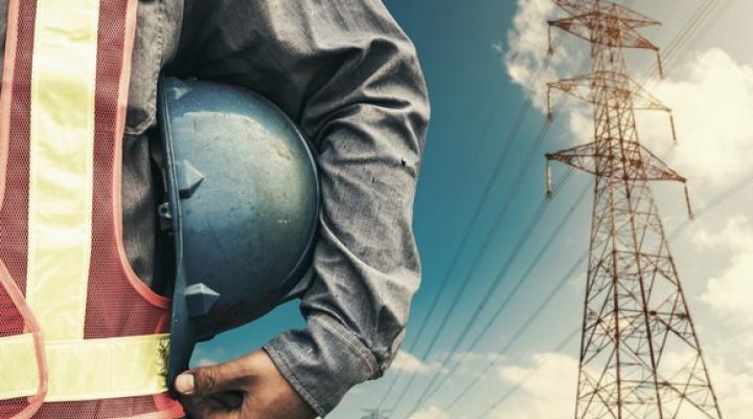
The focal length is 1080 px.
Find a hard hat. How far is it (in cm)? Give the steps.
Pixel: (231, 207)
Opposite edges: (170, 386), (233, 86)
Size in the image = √((233 - 170)² + (386 - 86)²) = 307 px
Real size ≈ 27.0 cm
Depth = focal length × real size / size in the image = 1080 × 27.0 / 307 = 95.0 cm
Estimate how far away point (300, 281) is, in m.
1.016
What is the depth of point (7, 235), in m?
0.820
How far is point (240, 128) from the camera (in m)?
0.963
